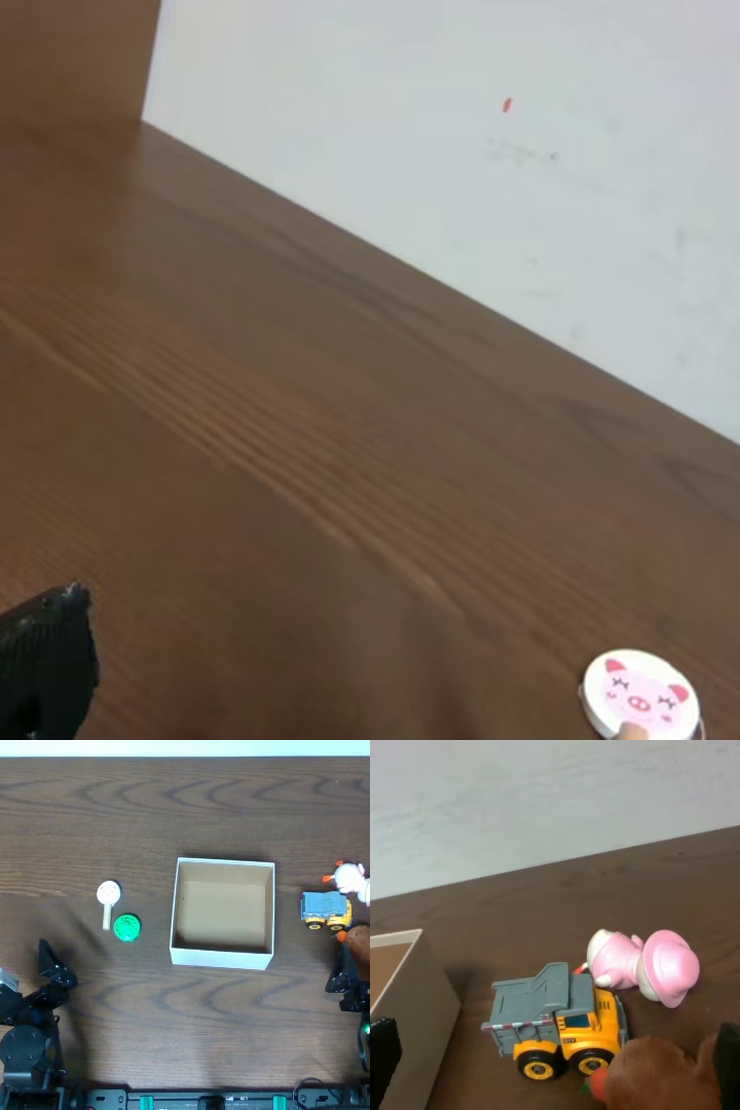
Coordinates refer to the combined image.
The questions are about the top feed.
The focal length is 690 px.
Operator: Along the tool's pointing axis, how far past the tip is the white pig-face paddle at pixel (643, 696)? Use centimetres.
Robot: 14.4 centimetres.
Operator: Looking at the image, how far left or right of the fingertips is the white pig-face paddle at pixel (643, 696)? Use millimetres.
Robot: Right by 104 millimetres.
